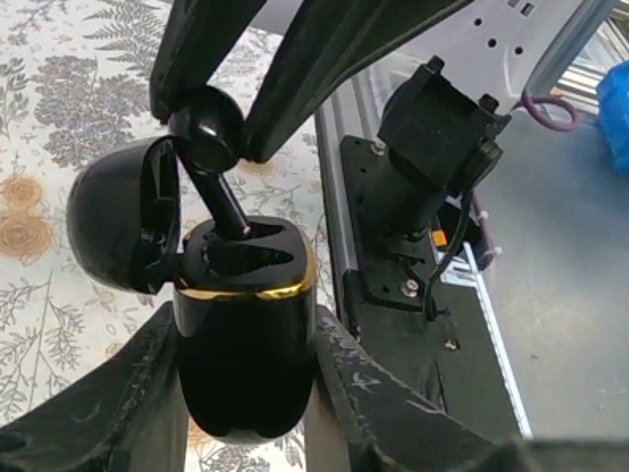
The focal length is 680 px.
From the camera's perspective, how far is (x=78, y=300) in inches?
17.11

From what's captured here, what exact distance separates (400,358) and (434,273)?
86mm

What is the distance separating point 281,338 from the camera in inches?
3.95

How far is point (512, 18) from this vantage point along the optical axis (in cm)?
47.0

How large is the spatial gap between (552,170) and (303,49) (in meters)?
0.716

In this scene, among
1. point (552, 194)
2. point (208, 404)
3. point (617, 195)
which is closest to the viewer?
point (208, 404)

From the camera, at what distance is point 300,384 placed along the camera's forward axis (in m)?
0.107

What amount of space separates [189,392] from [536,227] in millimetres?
631

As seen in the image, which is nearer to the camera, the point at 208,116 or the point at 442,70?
the point at 208,116

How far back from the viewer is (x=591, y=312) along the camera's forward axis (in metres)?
0.631

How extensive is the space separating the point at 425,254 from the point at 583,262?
0.641 ft

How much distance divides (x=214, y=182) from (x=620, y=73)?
0.892 metres

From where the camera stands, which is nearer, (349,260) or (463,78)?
(463,78)

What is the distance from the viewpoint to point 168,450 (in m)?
0.107

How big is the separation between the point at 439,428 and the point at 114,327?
0.381m

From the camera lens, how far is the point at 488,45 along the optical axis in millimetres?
480

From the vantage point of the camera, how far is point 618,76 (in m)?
0.884

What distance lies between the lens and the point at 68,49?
0.610 meters

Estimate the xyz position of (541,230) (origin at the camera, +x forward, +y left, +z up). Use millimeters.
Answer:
(691, -221, 5)

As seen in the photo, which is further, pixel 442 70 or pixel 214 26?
pixel 442 70

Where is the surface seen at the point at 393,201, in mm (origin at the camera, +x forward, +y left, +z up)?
(565, -63, 28)

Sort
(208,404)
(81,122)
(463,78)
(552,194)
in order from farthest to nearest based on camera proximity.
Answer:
(552,194), (81,122), (463,78), (208,404)

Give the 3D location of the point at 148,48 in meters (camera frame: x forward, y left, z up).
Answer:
(0.659, 0.165, 0.185)
